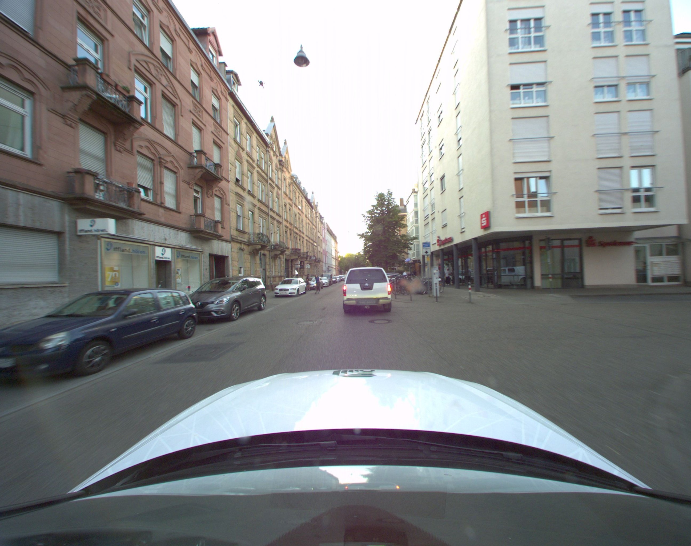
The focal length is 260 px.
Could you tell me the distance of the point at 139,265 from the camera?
11.6 m

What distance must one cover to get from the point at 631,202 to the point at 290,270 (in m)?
32.3

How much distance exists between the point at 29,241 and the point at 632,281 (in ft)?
88.3

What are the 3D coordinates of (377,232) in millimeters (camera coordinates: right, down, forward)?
(4088, -5801, 39304)

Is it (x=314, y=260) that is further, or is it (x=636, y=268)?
(x=314, y=260)

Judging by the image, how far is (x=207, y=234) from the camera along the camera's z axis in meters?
15.0

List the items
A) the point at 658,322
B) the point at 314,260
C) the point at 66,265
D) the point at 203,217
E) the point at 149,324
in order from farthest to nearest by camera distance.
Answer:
the point at 314,260
the point at 203,217
the point at 66,265
the point at 658,322
the point at 149,324

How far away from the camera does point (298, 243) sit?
40.7m

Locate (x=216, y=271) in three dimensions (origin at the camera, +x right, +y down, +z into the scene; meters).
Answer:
(-9.75, -0.01, 18.80)

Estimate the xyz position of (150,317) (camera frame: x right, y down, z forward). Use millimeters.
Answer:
(-4486, 1010, 5805)

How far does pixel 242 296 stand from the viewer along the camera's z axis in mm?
10377

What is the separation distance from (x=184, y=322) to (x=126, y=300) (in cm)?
167

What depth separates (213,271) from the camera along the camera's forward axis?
17.2 m

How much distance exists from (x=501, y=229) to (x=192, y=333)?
1383 centimetres

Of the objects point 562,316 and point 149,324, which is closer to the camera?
point 149,324

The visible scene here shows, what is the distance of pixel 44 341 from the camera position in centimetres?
417

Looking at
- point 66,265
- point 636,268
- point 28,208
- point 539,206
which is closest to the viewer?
point 28,208

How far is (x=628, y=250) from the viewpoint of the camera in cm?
1506

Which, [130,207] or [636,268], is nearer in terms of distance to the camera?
[130,207]

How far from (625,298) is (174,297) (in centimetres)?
1813

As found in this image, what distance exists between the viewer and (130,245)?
35.6 feet

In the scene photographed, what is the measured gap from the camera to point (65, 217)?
8290 millimetres

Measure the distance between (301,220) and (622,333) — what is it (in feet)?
136
